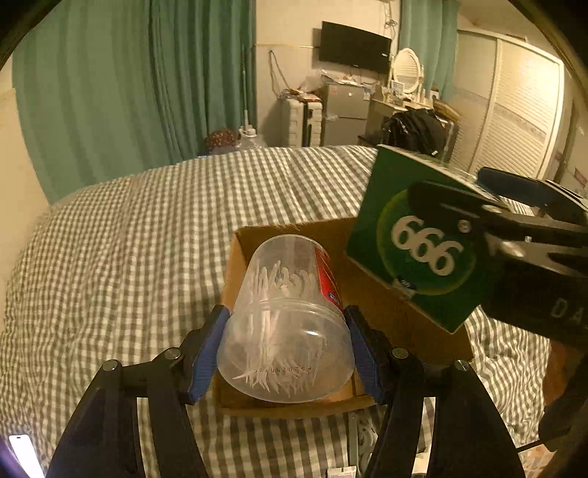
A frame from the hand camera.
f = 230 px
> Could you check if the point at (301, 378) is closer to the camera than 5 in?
yes
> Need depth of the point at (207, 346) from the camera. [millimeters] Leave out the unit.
83
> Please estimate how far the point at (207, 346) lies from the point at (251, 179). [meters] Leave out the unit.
0.449
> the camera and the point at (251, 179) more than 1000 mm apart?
no
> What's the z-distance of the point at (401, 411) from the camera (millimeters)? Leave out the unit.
48
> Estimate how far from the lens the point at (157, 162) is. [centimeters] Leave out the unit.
164.4
